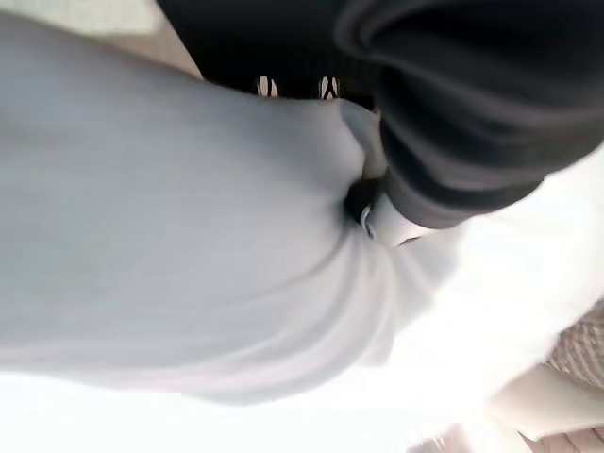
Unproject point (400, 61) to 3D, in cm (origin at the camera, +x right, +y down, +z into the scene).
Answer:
(2.1, -4.2, 6.9)

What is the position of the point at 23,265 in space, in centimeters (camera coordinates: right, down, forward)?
(-9.3, 0.7, 9.6)

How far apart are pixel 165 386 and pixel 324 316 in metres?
0.069

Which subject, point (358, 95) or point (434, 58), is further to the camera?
point (358, 95)

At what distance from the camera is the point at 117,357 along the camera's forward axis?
10.3 cm

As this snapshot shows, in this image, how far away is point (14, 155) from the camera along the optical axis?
3.79 inches

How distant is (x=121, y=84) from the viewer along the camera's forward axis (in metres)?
0.106

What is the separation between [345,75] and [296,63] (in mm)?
25

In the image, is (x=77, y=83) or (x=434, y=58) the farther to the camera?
(x=77, y=83)

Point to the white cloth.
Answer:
(218, 284)

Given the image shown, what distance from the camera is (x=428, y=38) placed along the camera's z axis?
0.062 m

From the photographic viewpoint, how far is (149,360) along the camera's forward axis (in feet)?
0.350

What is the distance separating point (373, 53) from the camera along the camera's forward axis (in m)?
0.070

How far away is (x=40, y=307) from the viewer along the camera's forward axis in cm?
9.4

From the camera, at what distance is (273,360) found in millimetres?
124

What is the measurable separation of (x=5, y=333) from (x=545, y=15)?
15.3 cm

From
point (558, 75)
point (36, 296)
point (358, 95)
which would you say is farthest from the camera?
point (358, 95)
